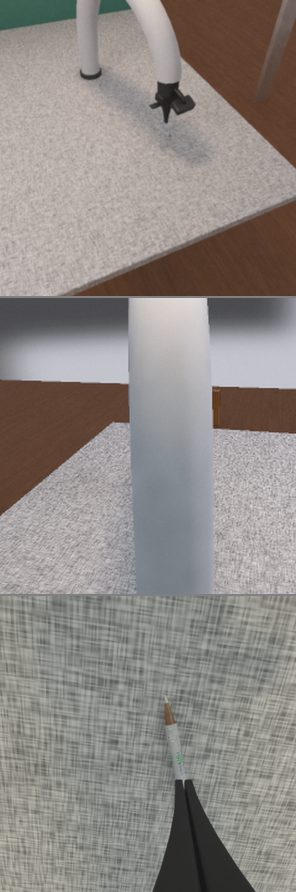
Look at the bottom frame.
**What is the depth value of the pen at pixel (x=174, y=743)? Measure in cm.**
about 14.5cm

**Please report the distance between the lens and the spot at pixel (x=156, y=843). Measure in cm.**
about 18.2cm

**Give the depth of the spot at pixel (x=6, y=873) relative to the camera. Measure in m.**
about 0.200m

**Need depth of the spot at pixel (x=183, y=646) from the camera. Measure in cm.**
about 13.2cm

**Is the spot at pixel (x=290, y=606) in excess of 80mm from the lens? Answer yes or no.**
yes

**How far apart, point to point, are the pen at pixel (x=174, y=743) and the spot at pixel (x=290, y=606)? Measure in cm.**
about 9.4cm

